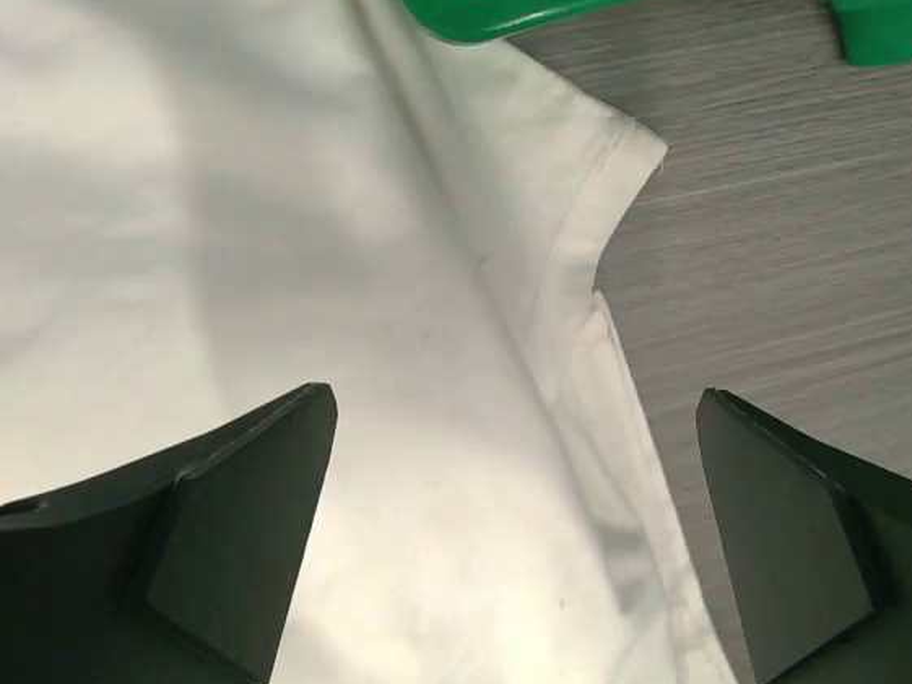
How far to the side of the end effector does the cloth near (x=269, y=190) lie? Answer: 8.3 centimetres to the left.
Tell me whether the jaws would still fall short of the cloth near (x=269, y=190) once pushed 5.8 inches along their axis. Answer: No.
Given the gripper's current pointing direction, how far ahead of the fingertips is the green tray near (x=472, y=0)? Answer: 7.4 centimetres.
